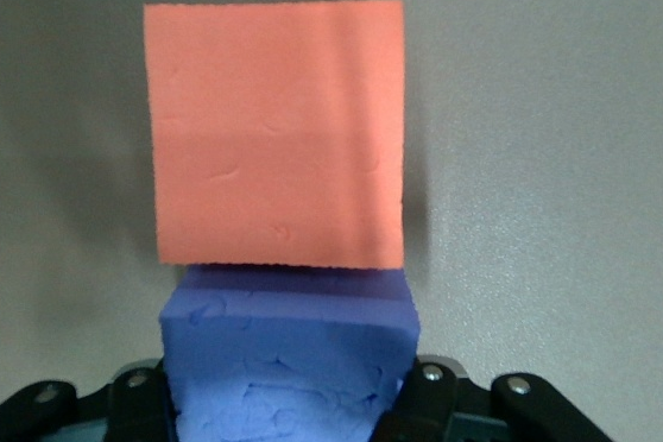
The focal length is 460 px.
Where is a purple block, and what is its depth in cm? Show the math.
Position in the image: (289, 354)
Endpoints: (165, 354), (415, 354)
Apparent size = 415 − 165 = 250 px
Physical size ≈ 5.8 cm
Depth = focal length × physical size / apparent size = 460 × 5.8 / 250 = 10.7 cm
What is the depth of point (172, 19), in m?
0.106
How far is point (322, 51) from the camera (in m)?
0.104
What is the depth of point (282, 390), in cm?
10.7
